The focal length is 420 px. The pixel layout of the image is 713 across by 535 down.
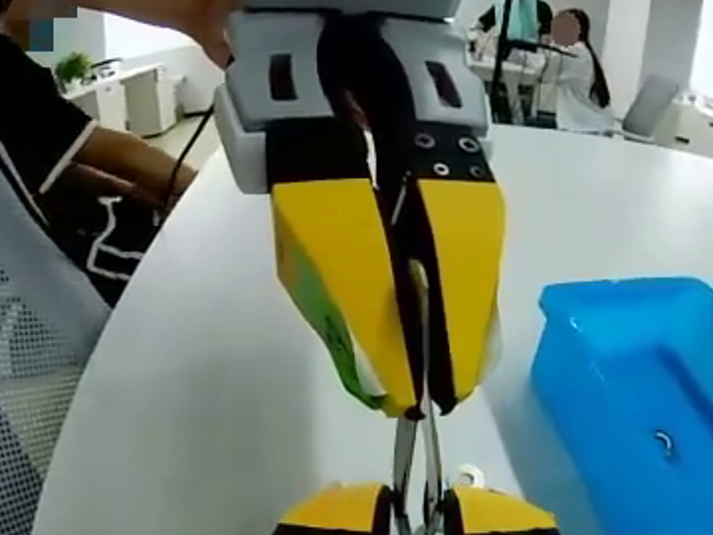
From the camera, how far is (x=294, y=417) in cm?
18.7

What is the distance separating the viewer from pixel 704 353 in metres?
0.178

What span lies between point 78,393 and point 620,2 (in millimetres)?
4714

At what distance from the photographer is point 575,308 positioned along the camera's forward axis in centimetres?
18.3

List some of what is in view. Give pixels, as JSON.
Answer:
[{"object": "tweezers", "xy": [412, 462]}]

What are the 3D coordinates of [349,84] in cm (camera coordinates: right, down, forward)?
(-0.4, -6.4, 13.7)

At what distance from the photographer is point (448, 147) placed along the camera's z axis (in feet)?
0.328

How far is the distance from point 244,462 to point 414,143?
147 mm

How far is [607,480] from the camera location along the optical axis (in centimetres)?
12.7

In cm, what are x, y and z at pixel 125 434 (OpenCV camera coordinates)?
(-11.8, 7.8, 17.3)

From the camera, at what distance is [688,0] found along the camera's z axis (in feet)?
8.148

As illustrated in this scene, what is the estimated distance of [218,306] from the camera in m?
0.259

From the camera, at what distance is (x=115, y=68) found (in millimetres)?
3419

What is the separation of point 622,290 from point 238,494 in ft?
0.682

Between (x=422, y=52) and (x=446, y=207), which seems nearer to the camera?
(x=446, y=207)

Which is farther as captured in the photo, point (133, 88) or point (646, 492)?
point (133, 88)

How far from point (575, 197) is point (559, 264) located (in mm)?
165

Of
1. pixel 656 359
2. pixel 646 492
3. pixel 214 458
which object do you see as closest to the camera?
pixel 646 492
